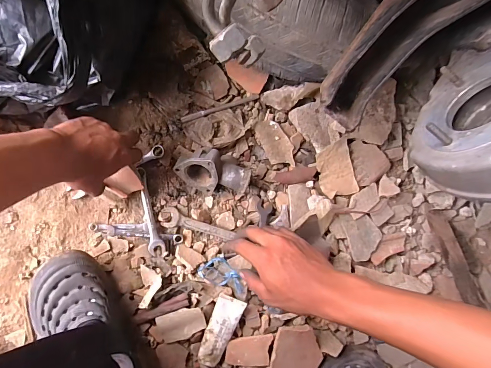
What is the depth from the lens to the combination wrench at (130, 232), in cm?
52.8
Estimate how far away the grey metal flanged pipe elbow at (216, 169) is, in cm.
51.8
